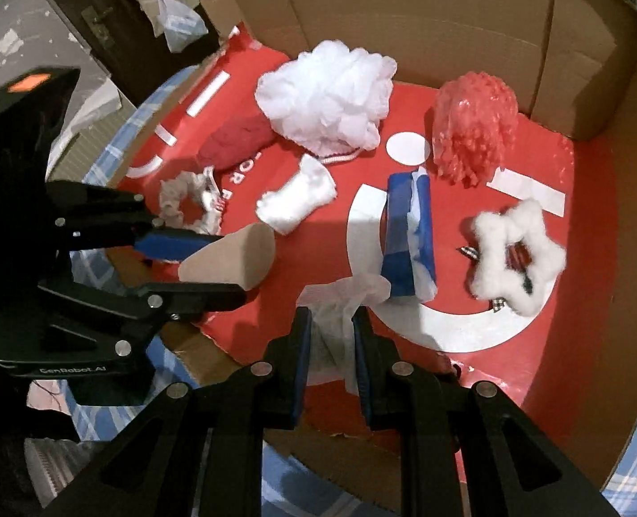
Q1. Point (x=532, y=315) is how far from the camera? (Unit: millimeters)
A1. 113 millimeters

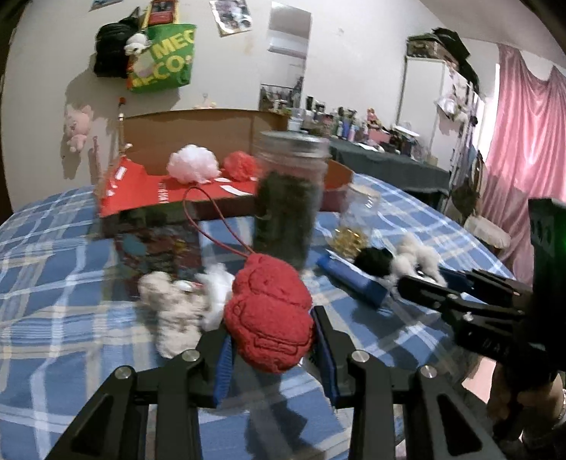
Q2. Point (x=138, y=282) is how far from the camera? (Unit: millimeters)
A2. 155 millimeters

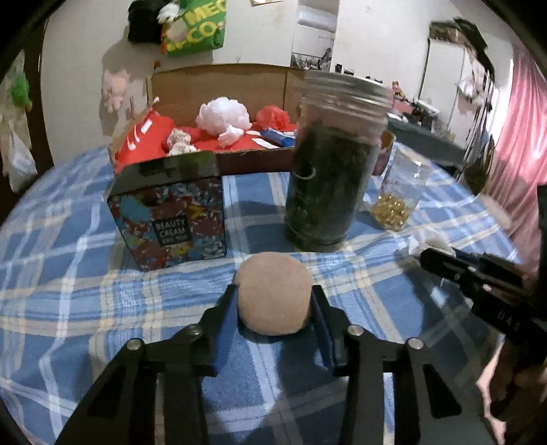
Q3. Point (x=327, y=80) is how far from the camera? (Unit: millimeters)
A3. 84 millimeters

